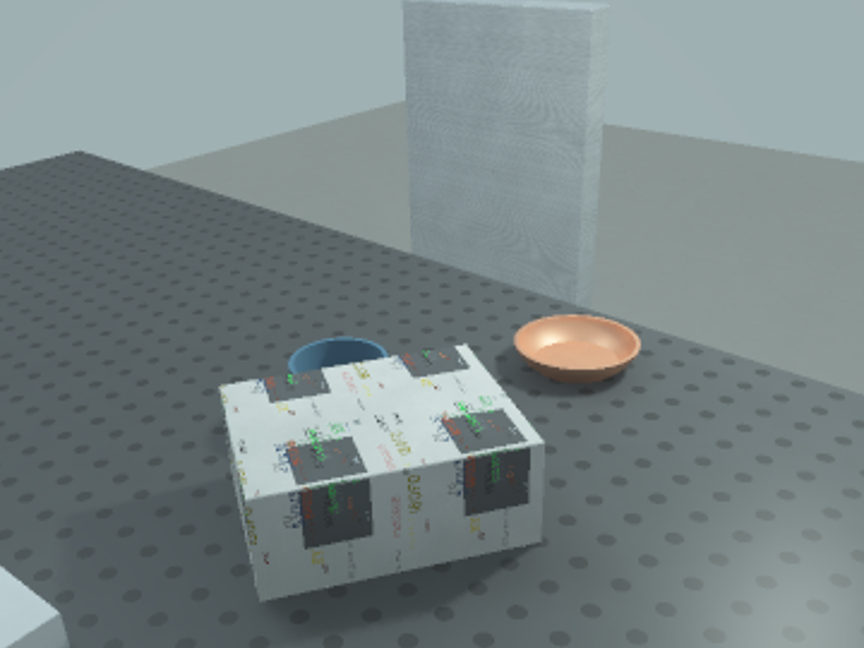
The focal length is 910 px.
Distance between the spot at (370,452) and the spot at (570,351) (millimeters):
337
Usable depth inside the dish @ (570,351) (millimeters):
19
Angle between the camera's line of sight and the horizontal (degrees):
25
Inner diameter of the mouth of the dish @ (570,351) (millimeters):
104
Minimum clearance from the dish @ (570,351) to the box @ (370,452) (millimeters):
99
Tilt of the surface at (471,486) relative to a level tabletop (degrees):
90
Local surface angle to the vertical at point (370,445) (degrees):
90
